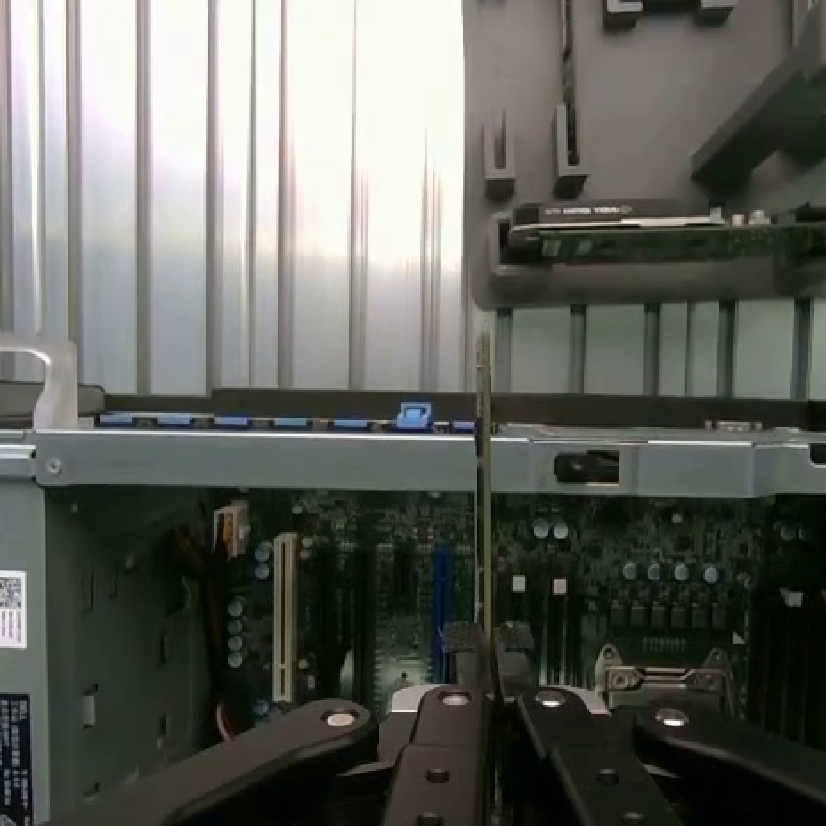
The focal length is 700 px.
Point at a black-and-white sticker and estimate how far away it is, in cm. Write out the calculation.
Location: (4, 583)
Opposite edges: (7, 570), (7, 647)
Apparent span = 647 - 570 = 77 px
Actual span ≈ 2.5 cm
Depth = focal length * actual span / apparent span = 700 * 2.5 / 77 = 22.7 cm
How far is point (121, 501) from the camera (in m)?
0.273
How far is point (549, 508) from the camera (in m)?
0.363
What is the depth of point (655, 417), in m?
0.358
